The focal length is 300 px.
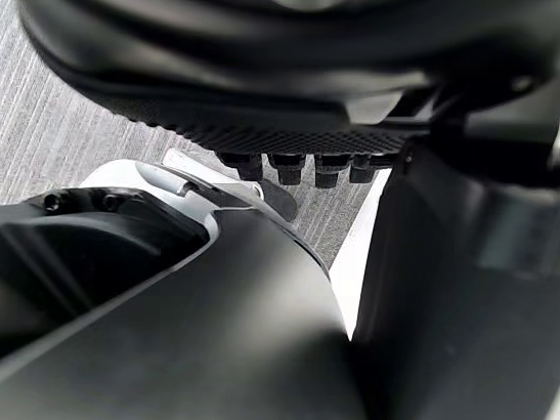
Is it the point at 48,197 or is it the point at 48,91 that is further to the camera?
the point at 48,91

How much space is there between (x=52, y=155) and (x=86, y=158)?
0.200 ft

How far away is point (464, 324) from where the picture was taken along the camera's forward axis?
0.150 feet

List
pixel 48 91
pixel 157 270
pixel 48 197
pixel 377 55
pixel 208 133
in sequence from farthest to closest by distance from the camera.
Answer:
pixel 48 91
pixel 48 197
pixel 157 270
pixel 208 133
pixel 377 55

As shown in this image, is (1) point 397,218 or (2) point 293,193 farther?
(2) point 293,193

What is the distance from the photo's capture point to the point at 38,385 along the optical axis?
4.1 cm

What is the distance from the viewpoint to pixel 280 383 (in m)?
0.060

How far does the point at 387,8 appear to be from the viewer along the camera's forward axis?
43 millimetres

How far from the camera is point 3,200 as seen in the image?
62.4 centimetres

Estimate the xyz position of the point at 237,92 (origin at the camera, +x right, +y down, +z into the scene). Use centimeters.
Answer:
(-0.8, -2.2, 6.1)

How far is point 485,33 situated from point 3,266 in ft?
0.457

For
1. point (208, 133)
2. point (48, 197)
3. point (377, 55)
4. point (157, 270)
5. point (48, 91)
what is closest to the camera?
point (377, 55)

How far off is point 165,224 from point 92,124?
56.6cm

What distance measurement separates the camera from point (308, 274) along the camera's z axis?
11.4 centimetres

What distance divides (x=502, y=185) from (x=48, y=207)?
16.9 centimetres

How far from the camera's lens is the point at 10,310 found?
93 millimetres

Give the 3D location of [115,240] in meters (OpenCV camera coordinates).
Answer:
(-0.060, 0.011, 0.117)

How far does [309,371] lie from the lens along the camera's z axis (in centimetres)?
6.6

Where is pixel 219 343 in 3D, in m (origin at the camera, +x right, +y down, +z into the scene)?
(-0.012, 0.027, 0.061)

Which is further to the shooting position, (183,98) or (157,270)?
(157,270)

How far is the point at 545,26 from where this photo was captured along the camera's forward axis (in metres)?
0.041
